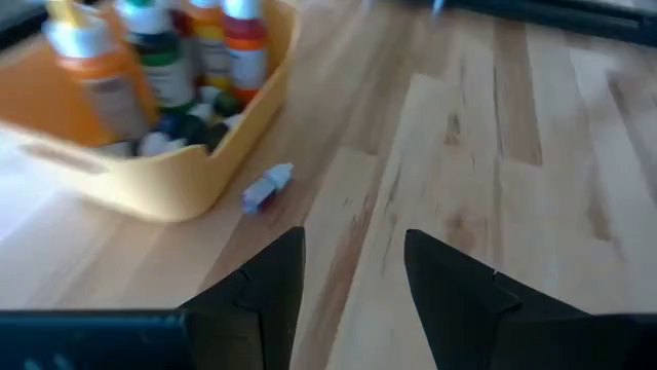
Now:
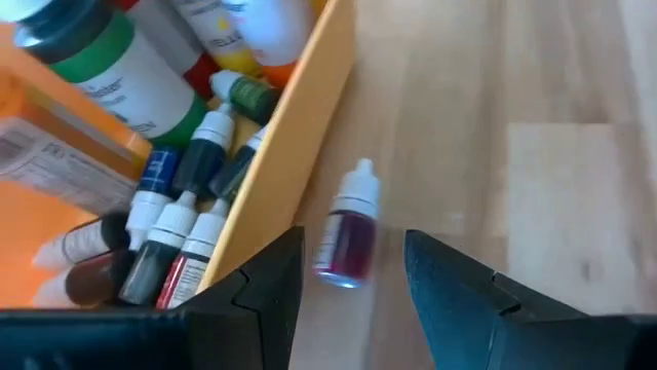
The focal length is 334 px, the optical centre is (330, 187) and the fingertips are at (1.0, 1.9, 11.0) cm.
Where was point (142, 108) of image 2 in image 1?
[173, 89]
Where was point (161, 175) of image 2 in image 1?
[170, 127]
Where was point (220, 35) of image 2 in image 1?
[217, 67]
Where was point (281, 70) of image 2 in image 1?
[242, 94]
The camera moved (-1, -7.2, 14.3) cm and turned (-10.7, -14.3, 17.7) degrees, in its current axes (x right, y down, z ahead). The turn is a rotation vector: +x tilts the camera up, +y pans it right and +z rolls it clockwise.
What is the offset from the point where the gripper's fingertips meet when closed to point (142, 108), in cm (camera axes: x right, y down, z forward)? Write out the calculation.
Match in image 1: (173, 89)
Lens distortion: small
Corrected for the turn = (173, 89) rotated by (10.7, 14.3, -17.7) degrees = (229, 70)
Parallax in x = 229 - 142 = 87 px
Pixels from centre = 229 - 330 = -101 px
Depth = (focal length · move right - pixels from centre · move ahead) / parallax = (334 · (-1) - (-101) · 14.3) / 87 = (-334 - (-1444.3)) / 87 = 1110.3 / 87 = 12.8 cm
Right of the camera = (x - centre x) · depth / focal length = (142 - 330) · 12.8 / 334 = -7.2 cm
Down from the camera = (y - centre y) · depth / focal length = (108 - 187) · 12.8 / 334 = -3.0 cm
Offset = (right, down, depth) - fingertips = (-7.2, -3.0, 12.8) - (1.0, 1.9, 11.0) = (-8.2, -4.9, 1.8) cm
Is that point where the fingertips would close? no
